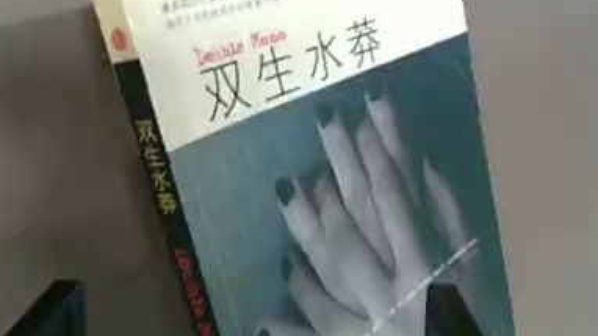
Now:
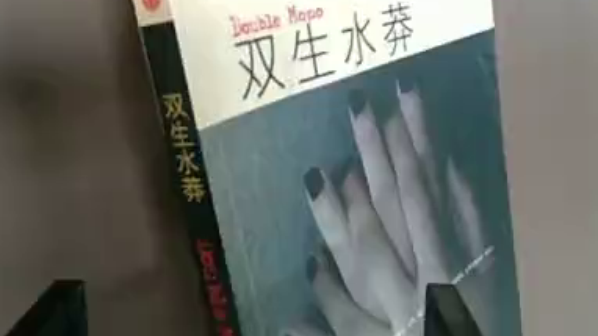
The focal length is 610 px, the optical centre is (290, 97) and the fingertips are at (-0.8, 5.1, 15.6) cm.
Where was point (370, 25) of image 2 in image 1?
[335, 42]
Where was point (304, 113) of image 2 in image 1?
[272, 128]
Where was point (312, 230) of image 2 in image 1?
[284, 233]
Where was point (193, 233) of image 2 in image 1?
[170, 241]
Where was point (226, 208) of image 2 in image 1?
[197, 218]
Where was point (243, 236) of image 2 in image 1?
[216, 242]
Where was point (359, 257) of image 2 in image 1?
[333, 255]
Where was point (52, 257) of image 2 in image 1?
[48, 255]
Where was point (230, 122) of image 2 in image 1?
[199, 142]
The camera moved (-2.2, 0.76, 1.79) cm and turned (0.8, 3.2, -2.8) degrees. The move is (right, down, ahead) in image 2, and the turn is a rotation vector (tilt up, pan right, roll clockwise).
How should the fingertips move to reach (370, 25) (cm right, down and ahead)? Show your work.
In image 1: (335, 42)
Lens distortion: small
With the camera's turn undone = (335, 42) rotated by (-0.8, -3.2, 2.8) degrees = (303, 52)
Parallax in x = 303 − 370 = -67 px
Pixels from centre = 303 − 290 = 13 px
Depth = (focal length × move right − pixels from centre × move ahead) ÷ parallax = (610 × (-2.2) − 13 × 1.79) ÷ (-67) = (-1342 − 23.27) ÷ (-67) = -1365.27 ÷ (-67) = 20.4 cm
Right of the camera = (x − centre x) × depth ÷ focal length = (370 − 290) × 20.4 ÷ 610 = 2.7 cm
Down from the camera = (y − centre y) × depth ÷ focal length = (25 − 97) × 20.4 ÷ 610 = -2.4 cm
Offset = (right, down, depth) − fingertips = (2.7, -2.4, 20.4) − (-0.8, 5.1, 15.6) = (3.5, -7.5, 4.8) cm
Between the fingers? no
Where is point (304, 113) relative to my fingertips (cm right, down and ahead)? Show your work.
In image 1: (272, 128)
Lens distortion: small
With the camera's turn undone = (272, 128) rotated by (-0.8, -3.2, 2.8) degrees = (236, 135)
Parallax in x = 236 − 304 = -68 px
Pixels from centre = 236 − 290 = -54 px
Depth = (focal length × move right − pixels from centre × move ahead) ÷ parallax = (610 × (-2.2) − (-54) × 1.79) ÷ (-68) = (-1342 − (-96.66)) ÷ (-68) = -1245.34 ÷ (-68) = 18.3 cm
Right of the camera = (x − centre x) × depth ÷ focal length = (304 − 290) × 18.3 ÷ 610 = 0.4 cm
Down from the camera = (y − centre y) × depth ÷ focal length = (113 − 97) × 18.3 ÷ 610 = 0.5 cm
Offset = (right, down, depth) − fingertips = (0.4, 0.5, 18.3) − (-0.8, 5.1, 15.6) = (1.2, -4.6, 2.7) cm
Between the fingers? no
